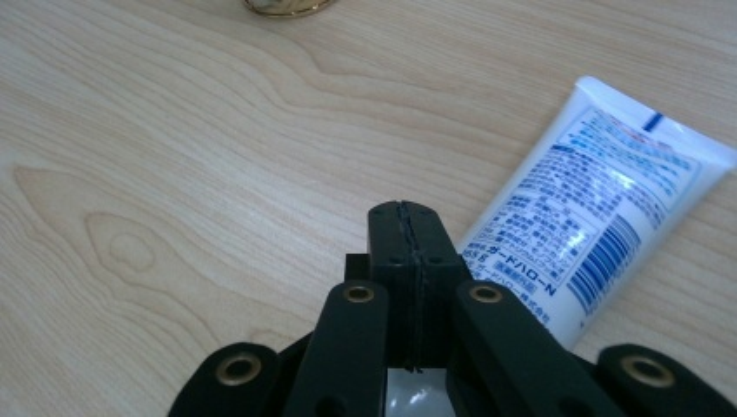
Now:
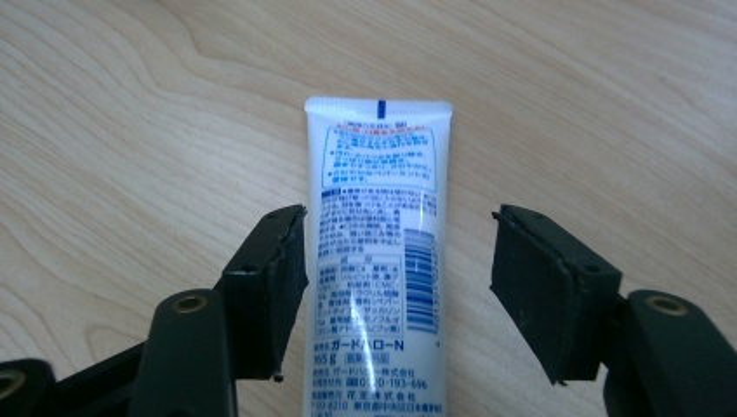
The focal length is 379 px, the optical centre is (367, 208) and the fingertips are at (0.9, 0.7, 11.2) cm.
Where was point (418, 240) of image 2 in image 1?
[623, 231]
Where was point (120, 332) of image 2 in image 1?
[282, 335]
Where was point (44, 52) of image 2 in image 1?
[182, 86]
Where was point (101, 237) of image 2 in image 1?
[252, 243]
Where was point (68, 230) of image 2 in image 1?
[220, 239]
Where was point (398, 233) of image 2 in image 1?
[609, 213]
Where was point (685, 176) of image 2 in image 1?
out of view
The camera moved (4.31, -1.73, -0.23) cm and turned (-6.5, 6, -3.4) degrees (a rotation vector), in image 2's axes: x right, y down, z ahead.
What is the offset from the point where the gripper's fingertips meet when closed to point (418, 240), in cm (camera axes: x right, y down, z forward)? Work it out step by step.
Match in image 1: (623, 231)
Lens distortion: small
Corrected for the turn = (623, 231) rotated by (6.5, -6, 3.4) degrees = (568, 201)
Shift in x = 568 - 418 = 150 px
Pixels from centre = 568 - 367 = 201 px
Depth = (focal length * move right - pixels from centre * move ahead) / shift = (379 * 4.31 - 201 * (-0.23)) / 150 = (1633.49 - (-46.23)) / 150 = 1679.72 / 150 = 11.2 cm
Right of the camera = (x - centre x) * depth / focal length = (418 - 367) * 11.2 / 379 = 1.5 cm
Down from the camera = (y - centre y) * depth / focal length = (240 - 208) * 11.2 / 379 = 0.9 cm
From the fingertips = (right, down, depth) - fingertips = (1.5, 0.9, 11.2) - (0.9, 0.7, 11.2) = (0.6, 0.2, 0.0) cm
If I closed now, would that point be between the fingertips? yes
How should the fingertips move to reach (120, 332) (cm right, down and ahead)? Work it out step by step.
Match in image 1: (282, 335)
Lens distortion: small
Corrected for the turn = (282, 335) rotated by (6.5, -6, 3.4) degrees = (236, 285)
Shift in x = 236 - 120 = 116 px
Pixels from centre = 236 - 367 = -131 px
Depth = (focal length * move right - pixels from centre * move ahead) / shift = (379 * 4.31 - (-131) * (-0.23)) / 116 = (1633.49 - 30.13) / 116 = 1603.36 / 116 = 13.8 cm
Right of the camera = (x - centre x) * depth / focal length = (120 - 367) * 13.8 / 379 = -9.0 cm
Down from the camera = (y - centre y) * depth / focal length = (332 - 208) * 13.8 / 379 = 4.5 cm
From the fingertips = (right, down, depth) - fingertips = (-9.0, 4.5, 13.8) - (0.9, 0.7, 11.2) = (-9.9, 3.8, 2.6) cm
If I closed now, would that point be between the fingertips? no
